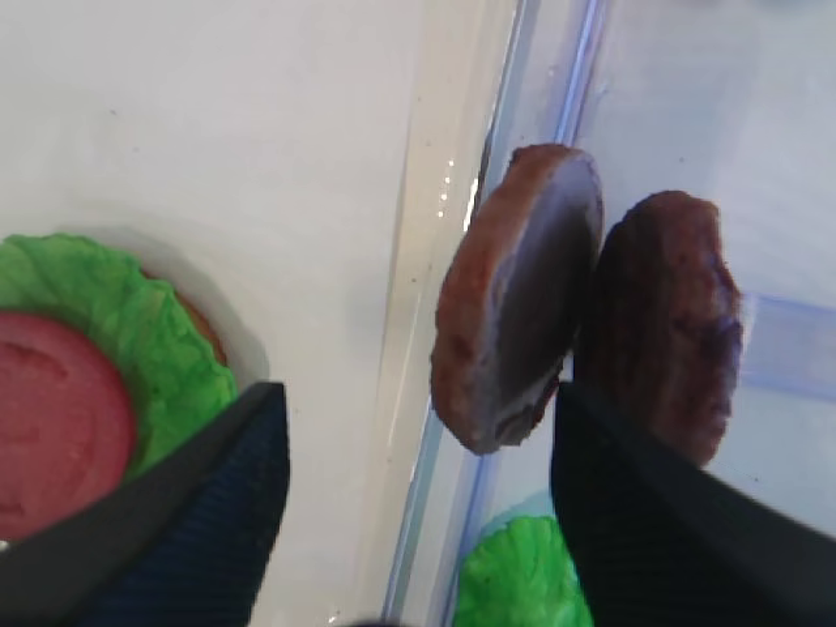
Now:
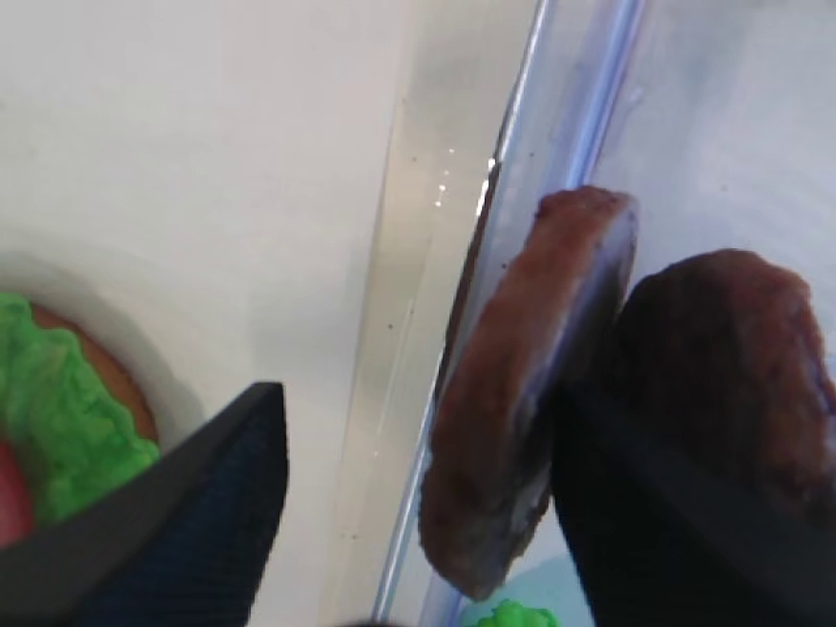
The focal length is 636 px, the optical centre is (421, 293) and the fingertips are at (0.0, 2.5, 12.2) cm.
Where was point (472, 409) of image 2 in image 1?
[462, 288]
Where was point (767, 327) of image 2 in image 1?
[679, 232]
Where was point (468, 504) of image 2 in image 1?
[462, 357]
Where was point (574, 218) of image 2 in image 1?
[534, 160]
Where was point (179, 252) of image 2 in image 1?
[248, 224]
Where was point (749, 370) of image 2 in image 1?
[667, 263]
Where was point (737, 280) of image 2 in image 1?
[664, 207]
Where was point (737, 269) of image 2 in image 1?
[666, 201]
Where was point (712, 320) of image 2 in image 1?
[650, 242]
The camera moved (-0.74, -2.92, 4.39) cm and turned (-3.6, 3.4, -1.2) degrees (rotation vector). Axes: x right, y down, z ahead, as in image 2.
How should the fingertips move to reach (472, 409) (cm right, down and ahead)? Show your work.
In image 1: (462, 288)
Lens distortion: small
Corrected for the turn = (462, 288) rotated by (3.6, -3.4, 1.2) degrees = (425, 248)
Parallax in y = 248 − 409 = -161 px
Pixels from centre = 248 − 293 = -45 px
Depth = (focal length × move down − pixels from centre × move ahead) / parallax = (636 × (-2.92) − (-45) × 4.39) / (-161) = (-1857.12 − (-197.55)) / (-161) = -1659.57 / (-161) = 10.3 cm
Right of the camera = (x − centre x) × depth / focal length = (472 − 421) × 10.3 / 636 = 0.8 cm
Down from the camera = (y − centre y) × depth / focal length = (409 − 293) × 10.3 / 636 = 1.9 cm
Offset = (right, down, depth) − fingertips = (0.8, 1.9, 10.3) − (0.0, 2.5, 12.2) = (0.8, -0.6, -1.9) cm
Between the fingers? maybe
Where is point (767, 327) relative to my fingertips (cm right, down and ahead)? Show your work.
In image 1: (679, 232)
Lens distortion: small
Corrected for the turn = (679, 232) rotated by (3.6, -3.4, 1.2) degrees = (639, 198)
Parallax in y = 198 − 327 = -129 px
Pixels from centre = 198 − 293 = -95 px
Depth = (focal length × move down − pixels from centre × move ahead) / parallax = (636 × (-2.92) − (-95) × 4.39) / (-129) = (-1857.12 − (-417.05)) / (-129) = -1440.07 / (-129) = 11.2 cm
Right of the camera = (x − centre x) × depth / focal length = (767 − 421) × 11.2 / 636 = 6.1 cm
Down from the camera = (y − centre y) × depth / focal length = (327 − 293) × 11.2 / 636 = 0.6 cm
Offset = (right, down, depth) − fingertips = (6.1, 0.6, 11.2) − (0.0, 2.5, 12.2) = (6.1, -1.9, -1.0) cm
Between the fingers? no
